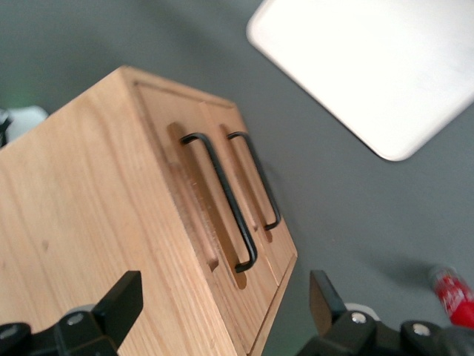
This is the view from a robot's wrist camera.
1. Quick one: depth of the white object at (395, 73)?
0.48m
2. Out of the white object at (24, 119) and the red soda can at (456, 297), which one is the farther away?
The white object
